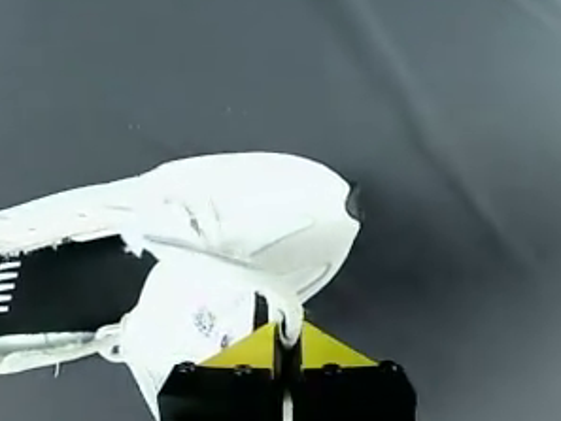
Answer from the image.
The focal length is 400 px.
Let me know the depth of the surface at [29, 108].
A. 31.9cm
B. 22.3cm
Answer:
B
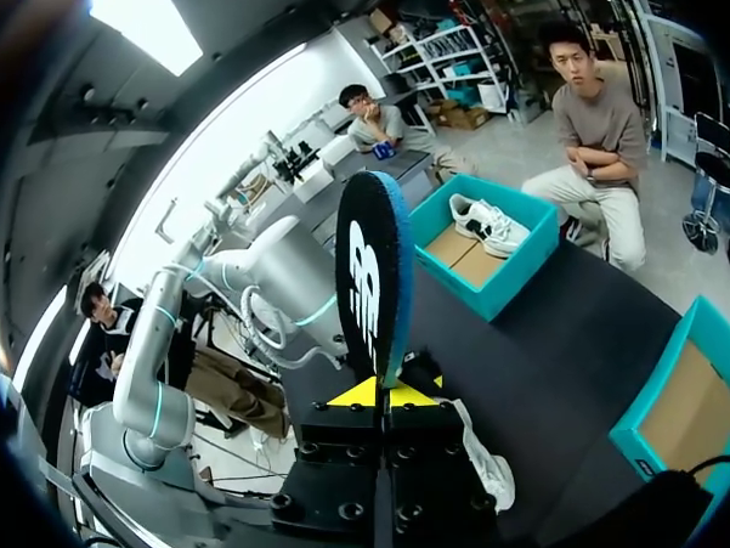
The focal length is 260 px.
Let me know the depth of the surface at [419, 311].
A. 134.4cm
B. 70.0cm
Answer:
B
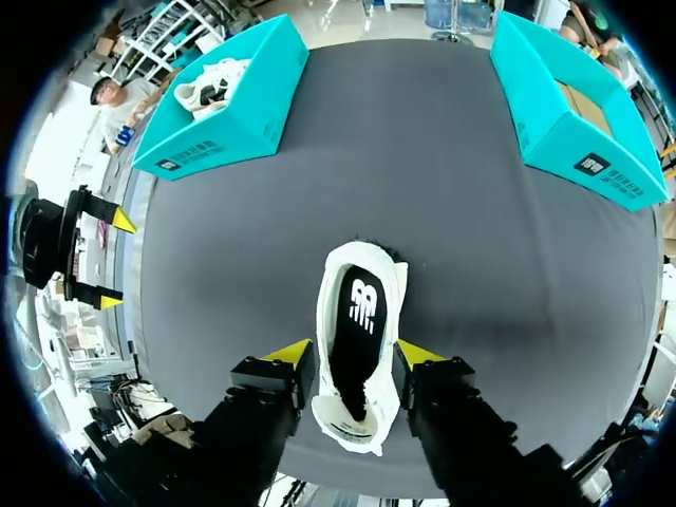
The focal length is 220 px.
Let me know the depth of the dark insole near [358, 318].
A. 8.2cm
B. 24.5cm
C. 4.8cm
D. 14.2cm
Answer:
B
